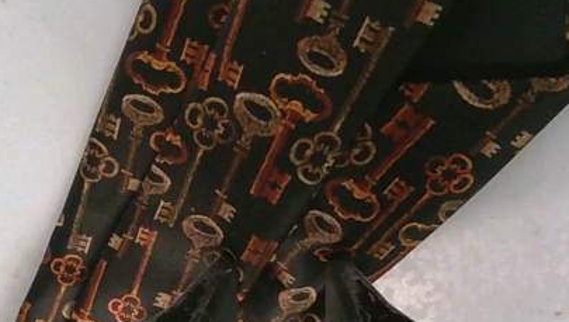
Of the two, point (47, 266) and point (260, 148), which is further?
point (47, 266)

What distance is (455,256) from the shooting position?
0.469 ft

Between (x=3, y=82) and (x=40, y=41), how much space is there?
0.61 inches

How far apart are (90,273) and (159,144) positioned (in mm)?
48

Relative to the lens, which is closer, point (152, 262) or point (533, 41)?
point (533, 41)

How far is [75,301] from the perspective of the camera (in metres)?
0.167

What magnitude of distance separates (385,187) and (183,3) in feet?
0.186

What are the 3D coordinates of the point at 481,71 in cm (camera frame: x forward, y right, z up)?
(11.6, 3.7, 1.7)

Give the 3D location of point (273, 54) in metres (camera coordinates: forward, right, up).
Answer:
(0.119, -0.002, 0.021)

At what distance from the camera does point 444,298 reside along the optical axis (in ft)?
0.490

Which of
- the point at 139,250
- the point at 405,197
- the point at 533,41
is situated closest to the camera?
the point at 533,41

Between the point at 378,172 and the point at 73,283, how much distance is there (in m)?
0.091

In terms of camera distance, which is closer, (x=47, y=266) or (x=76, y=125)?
(x=76, y=125)

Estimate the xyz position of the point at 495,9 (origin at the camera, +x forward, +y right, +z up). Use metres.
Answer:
(0.111, 0.038, 0.027)

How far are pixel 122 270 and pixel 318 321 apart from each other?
0.174 ft

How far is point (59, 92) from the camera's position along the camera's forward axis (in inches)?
5.46

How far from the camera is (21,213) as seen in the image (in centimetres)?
15.9

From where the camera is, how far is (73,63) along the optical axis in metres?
0.135

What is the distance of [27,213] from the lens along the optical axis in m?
0.159

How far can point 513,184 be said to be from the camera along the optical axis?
5.16 inches

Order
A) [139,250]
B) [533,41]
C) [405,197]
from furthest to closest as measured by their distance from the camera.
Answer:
[139,250] → [405,197] → [533,41]

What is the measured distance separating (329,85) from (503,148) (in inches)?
1.51

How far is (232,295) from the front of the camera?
0.445ft
